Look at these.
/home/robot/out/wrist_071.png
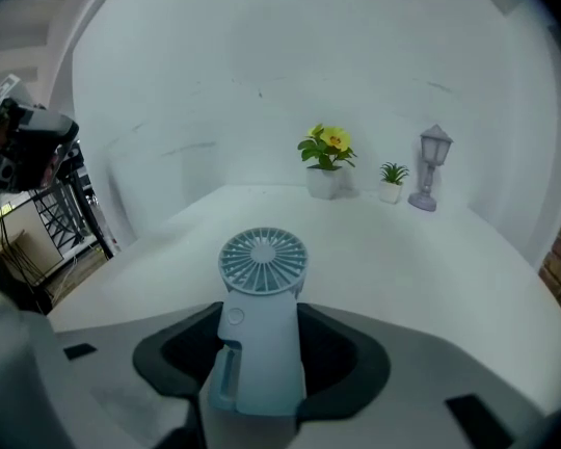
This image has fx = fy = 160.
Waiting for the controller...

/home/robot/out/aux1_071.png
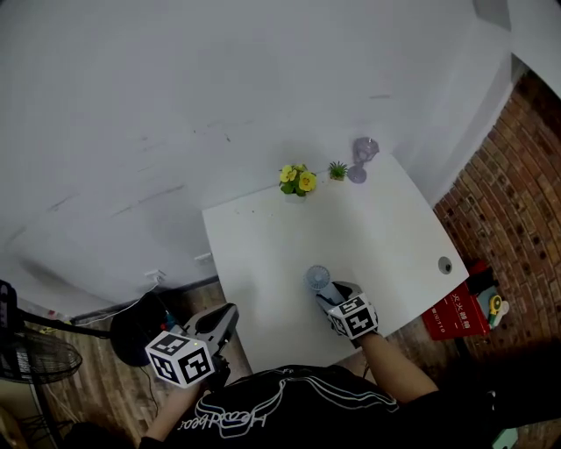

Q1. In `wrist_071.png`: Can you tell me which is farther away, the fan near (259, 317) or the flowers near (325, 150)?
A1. The flowers is deeper.

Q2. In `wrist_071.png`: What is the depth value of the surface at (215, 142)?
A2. Approximately 0.425 meters.

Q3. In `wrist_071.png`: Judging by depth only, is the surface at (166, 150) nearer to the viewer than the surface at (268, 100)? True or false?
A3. False

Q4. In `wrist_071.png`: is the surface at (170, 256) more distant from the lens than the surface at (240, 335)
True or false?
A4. True

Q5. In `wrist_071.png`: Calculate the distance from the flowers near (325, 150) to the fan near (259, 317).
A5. Best guess: 0.287 meters.

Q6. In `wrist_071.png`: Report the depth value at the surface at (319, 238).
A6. It's 0.232 meters away.

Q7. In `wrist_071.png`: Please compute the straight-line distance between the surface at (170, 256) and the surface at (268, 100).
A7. Estimated: 0.420 meters.

